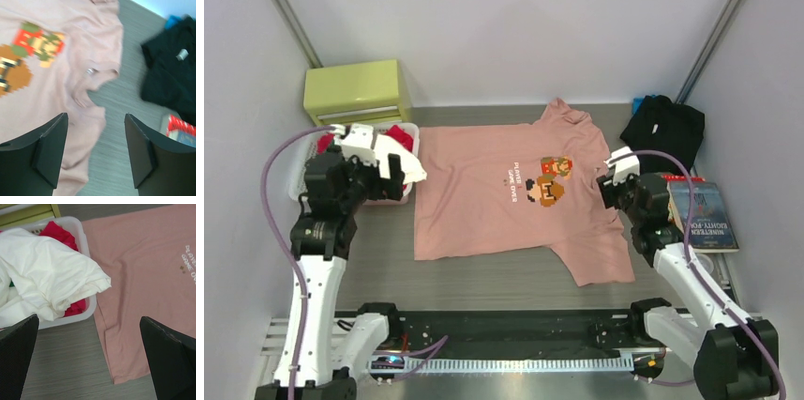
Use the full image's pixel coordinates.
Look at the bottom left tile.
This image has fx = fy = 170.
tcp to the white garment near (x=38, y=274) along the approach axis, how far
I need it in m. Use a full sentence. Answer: Along where the gripper points, the separation between its tips and the white garment near (x=38, y=274) is 0.165 metres.
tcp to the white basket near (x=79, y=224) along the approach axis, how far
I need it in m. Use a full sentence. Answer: Along where the gripper points, the separation between its tips and the white basket near (x=79, y=224) is 0.311 metres.
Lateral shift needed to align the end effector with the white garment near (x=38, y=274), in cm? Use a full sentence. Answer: Relative to the jaws, the side-to-side position of the white garment near (x=38, y=274) is 10.6 centimetres to the left.
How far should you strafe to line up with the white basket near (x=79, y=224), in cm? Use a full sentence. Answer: With respect to the gripper tips, the lateral displacement of the white basket near (x=79, y=224) is 3.1 centimetres to the left.
